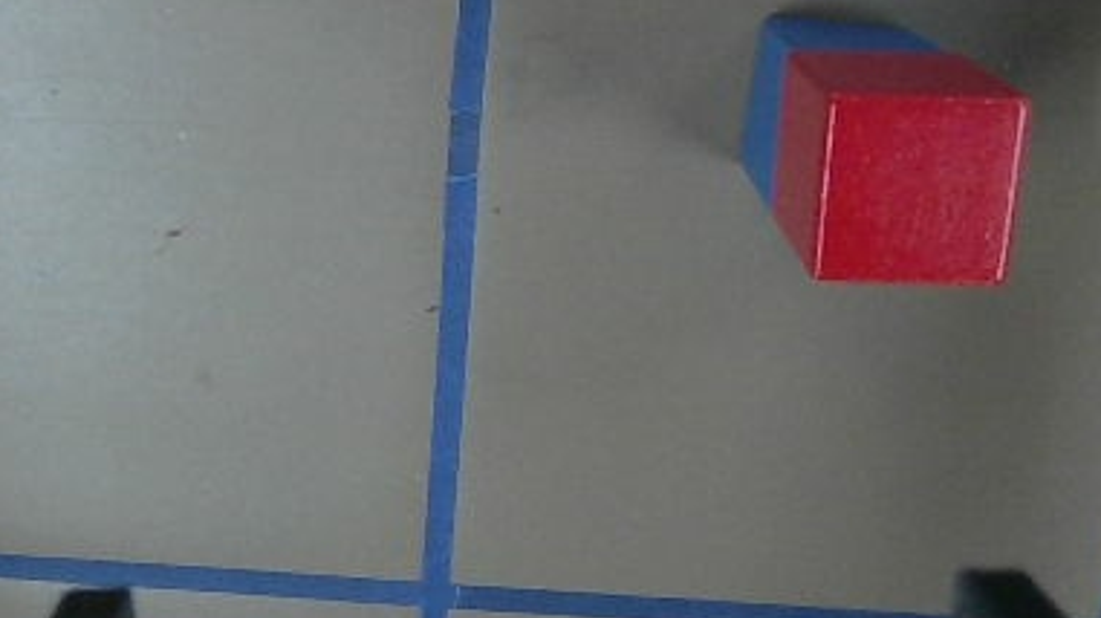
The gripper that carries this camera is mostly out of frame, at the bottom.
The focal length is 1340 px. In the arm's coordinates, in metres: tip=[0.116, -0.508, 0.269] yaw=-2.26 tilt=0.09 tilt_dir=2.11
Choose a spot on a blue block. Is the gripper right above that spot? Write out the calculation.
Blue block: at (787, 36)
Going straight down, the gripper lands at: (501, 132)
Error right in the image ≈ 0.084 m
Error up in the image ≈ 0.033 m
Image right, in the arm's axes = (cos(yaw), sin(yaw)) = (cos(-2.26), sin(-2.26)) = (-0.636, -0.772)
Image up, in the arm's axes = (-sin(yaw), cos(yaw)) = (0.772, -0.636)
Move = error right * image right + error up * image up = 0.084 * (-0.636, -0.772) + 0.033 * (0.772, -0.636) = (-0.028, -0.086) m
Goal = tip + move = (0.116, -0.508) + (-0.028, -0.086) = (0.088, -0.594) m
Length of the move = sqrt((-0.028)^2 + (-0.086)^2) = 0.090 m
Lined up (within 0.02 m)? 0.090 >= 0.02, so no
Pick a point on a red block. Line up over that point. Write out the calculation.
Red block: at (903, 145)
Going straight down, the gripper lands at: (501, 132)
Error right in the image ≈ 0.096 m
Error up in the image ≈ 0.016 m
Image right, in the arm's axes = (cos(yaw), sin(yaw)) = (cos(-2.26), sin(-2.26)) = (-0.636, -0.772)
Image up, in the arm's axes = (-sin(yaw), cos(yaw)) = (0.772, -0.636)
Move = error right * image right + error up * image up = 0.096 * (-0.636, -0.772) + 0.016 * (0.772, -0.636) = (-0.049, -0.084) m
Goal = tip + move = (0.116, -0.508) + (-0.049, -0.084) = (0.067, -0.592) m
Length of the move = sqrt((-0.049)^2 + (-0.084)^2) = 0.097 m
Lined up before the move (within 0.02 m)? 0.097 >= 0.02, so no
